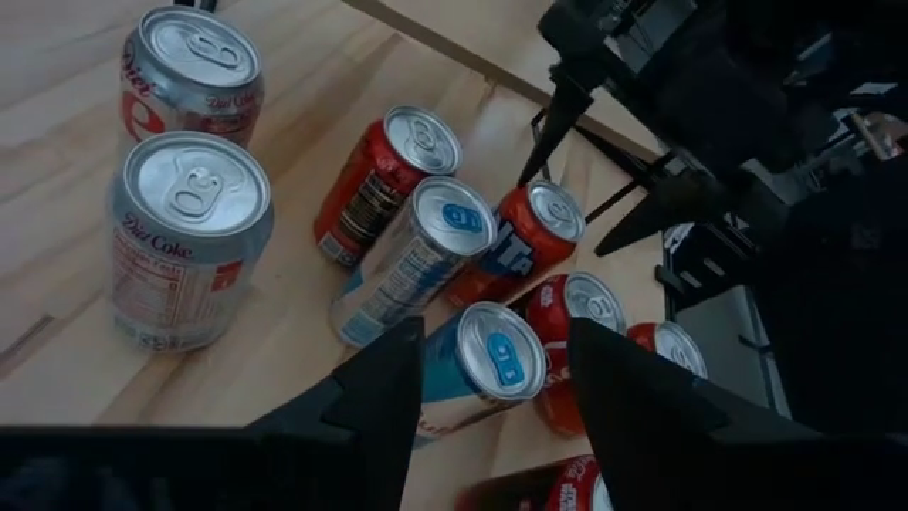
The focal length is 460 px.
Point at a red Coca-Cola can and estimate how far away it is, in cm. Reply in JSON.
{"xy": [559, 487], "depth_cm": 23.4}
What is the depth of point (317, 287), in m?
0.335
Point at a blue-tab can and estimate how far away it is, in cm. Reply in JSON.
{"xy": [484, 359], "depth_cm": 21.3}
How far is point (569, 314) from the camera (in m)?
0.283
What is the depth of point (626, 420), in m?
0.078
